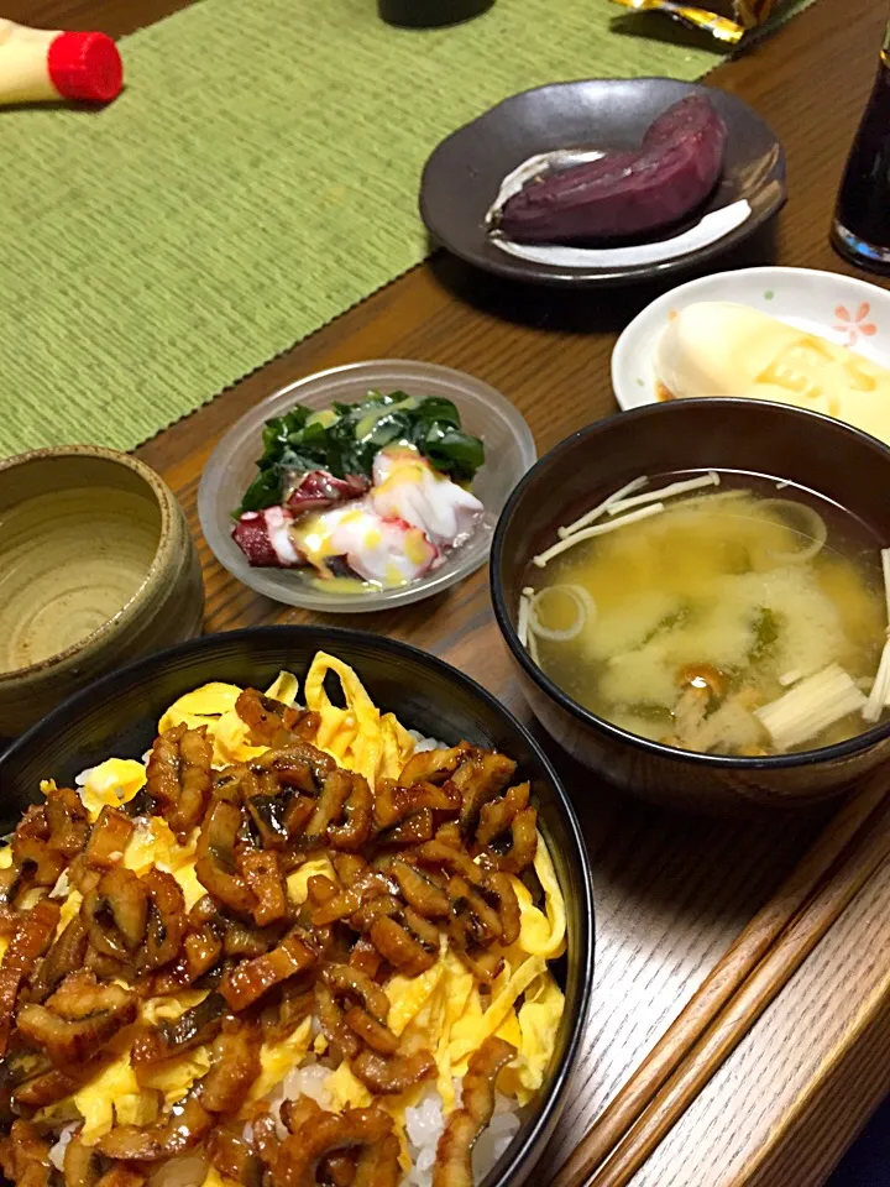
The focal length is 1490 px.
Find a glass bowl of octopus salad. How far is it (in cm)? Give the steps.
Pixel: (364, 486)
Endpoints: (205, 533), (529, 434)
Size in pixels = √((529 − 205)² + (533 − 434)²) = 339 px
Actual size ≈ 11.2 cm
Depth = focal length × actual size / size in pixels = 1490 × 11.2 / 339 = 49.2 cm
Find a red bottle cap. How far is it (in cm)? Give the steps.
Pixel: (85, 67)
Endpoints: (50, 46), (120, 87)
Size in pixels = √((120 − 50)² + (87 − 46)²) = 81 px
Actual size ≈ 3.7 cm
Depth = focal length × actual size / size in pixels = 1490 × 3.7 / 81 = 68.1 cm
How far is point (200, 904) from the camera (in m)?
0.379
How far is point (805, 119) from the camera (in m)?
0.612
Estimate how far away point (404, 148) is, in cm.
63.9
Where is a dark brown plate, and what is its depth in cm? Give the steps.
Pixel: (598, 127)
Endpoints: (420, 184), (784, 155)
Size in pixels = √((784 − 420)² + (184 − 155)²) = 365 px
Actual size ≈ 14.4 cm
Depth = focal length × actual size / size in pixels = 1490 × 14.4 / 365 = 58.8 cm
